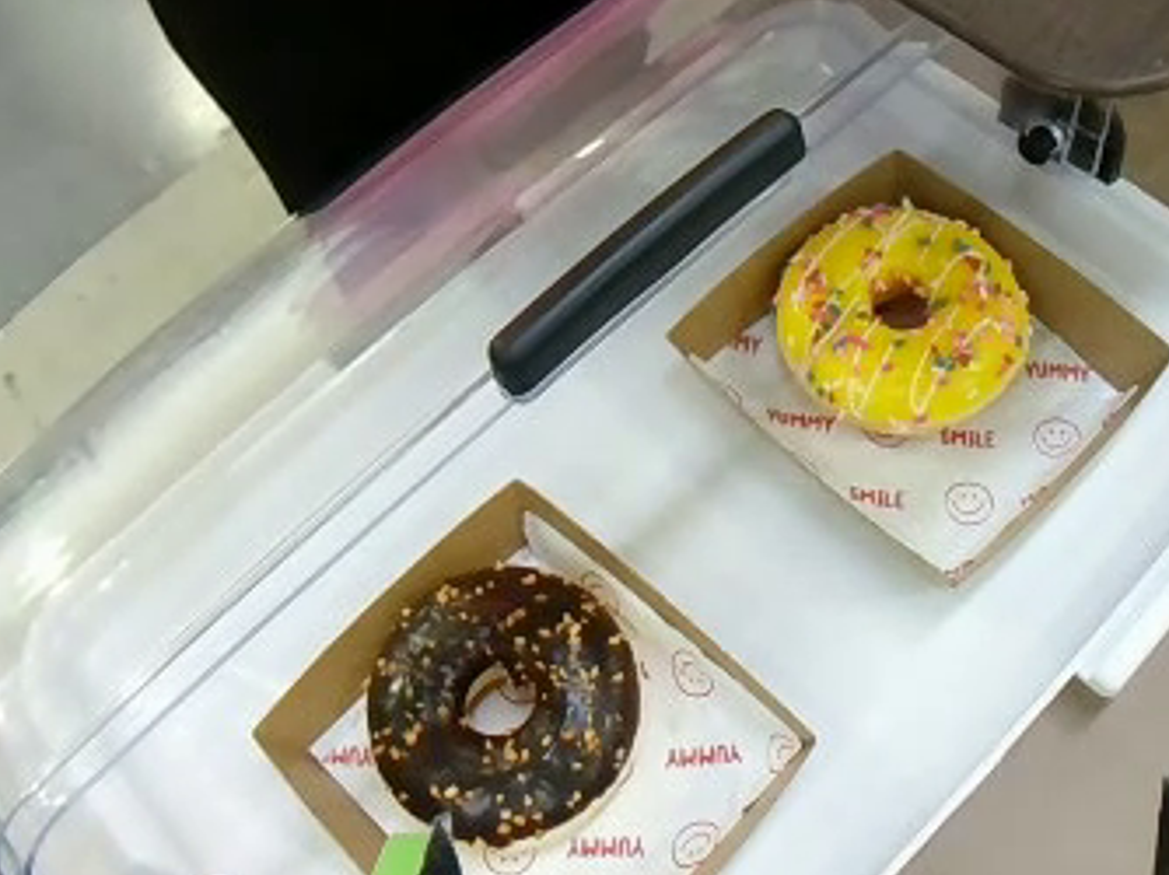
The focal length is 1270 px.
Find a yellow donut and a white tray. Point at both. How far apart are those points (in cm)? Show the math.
Yellow donut: at (904, 323), depth: about 46.7 cm
White tray: at (911, 673), depth: about 43.1 cm
Offset in the image plane: about 12.4 cm
Depth offset = 46.7 - 43.1 = 3.6 cm
Distance = sqrt(offset in the image plane^2 + depth offset^2) = sqrt(12.4^2 + 3.6^2) = 12.9 cm
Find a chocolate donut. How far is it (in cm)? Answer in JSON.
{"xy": [509, 785], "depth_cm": 38.4}
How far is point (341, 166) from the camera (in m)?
0.83
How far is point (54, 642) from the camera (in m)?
0.43
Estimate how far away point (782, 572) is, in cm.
44.9
